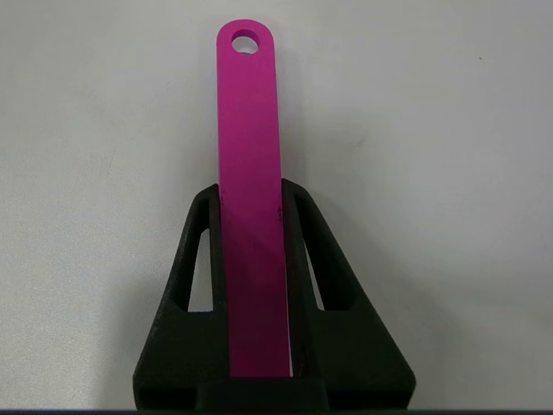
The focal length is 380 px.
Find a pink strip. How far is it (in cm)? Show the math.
Location: (250, 173)
Endpoints: (220, 199), (281, 197)
Apparent size = sqrt((281 - 220)**2 + (199 - 197)**2) = 61 px
True size ~ 1.9 cm
Depth = focal length * true size / apparent size = 380 * 1.9 / 61 = 11.8 cm
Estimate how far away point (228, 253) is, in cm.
11.6
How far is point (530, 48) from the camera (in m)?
0.16
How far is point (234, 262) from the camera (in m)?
0.12
